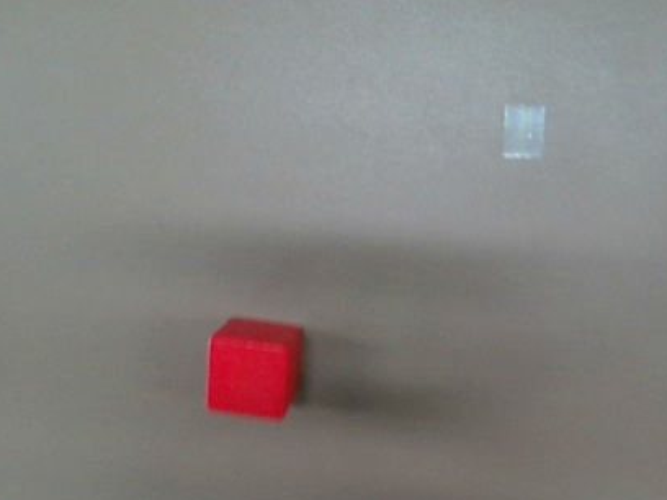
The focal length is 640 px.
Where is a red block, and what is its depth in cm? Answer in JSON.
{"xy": [254, 368], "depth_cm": 37.5}
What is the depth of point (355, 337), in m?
0.420
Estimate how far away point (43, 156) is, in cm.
40.0
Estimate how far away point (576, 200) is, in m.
0.387
